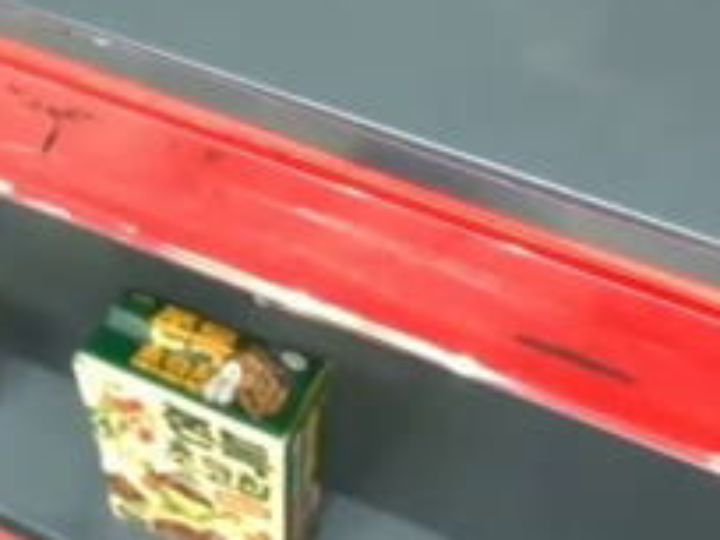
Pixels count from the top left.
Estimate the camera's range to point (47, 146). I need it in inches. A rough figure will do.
10 in.
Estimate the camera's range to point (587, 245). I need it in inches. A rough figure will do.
9 in.
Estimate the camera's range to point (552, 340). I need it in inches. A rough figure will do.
10 in.
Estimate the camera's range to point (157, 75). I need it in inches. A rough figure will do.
10 in.
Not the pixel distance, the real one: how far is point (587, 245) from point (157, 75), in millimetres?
101 mm.
